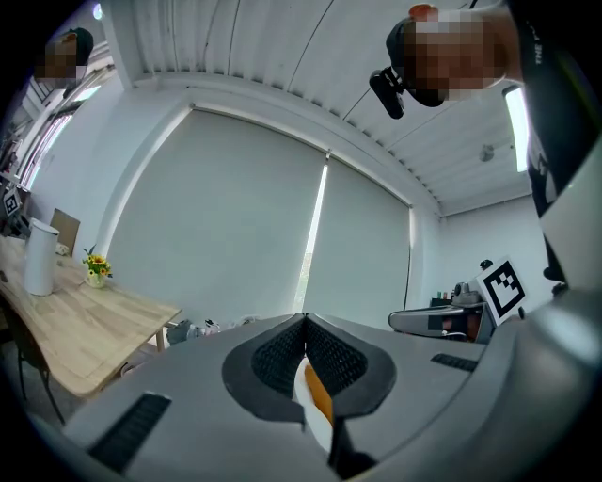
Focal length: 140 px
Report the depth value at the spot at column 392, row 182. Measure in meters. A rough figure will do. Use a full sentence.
Relative to the camera, the spot at column 392, row 182 sits at a depth of 1.78 m.
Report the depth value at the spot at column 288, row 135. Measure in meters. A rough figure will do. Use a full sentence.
Relative to the camera, the spot at column 288, row 135 sits at a depth of 1.37 m.
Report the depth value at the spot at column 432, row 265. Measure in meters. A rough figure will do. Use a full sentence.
Relative to the camera, the spot at column 432, row 265 sits at a depth of 1.84 m.
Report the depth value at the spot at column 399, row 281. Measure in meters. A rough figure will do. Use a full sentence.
Relative to the camera, the spot at column 399, row 281 sits at a depth of 1.76 m.
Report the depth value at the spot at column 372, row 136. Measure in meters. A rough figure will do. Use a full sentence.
Relative to the camera, the spot at column 372, row 136 sits at a depth of 1.47 m.
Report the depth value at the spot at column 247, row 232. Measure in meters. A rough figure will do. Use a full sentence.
Relative to the camera, the spot at column 247, row 232 sits at a depth of 1.13 m.
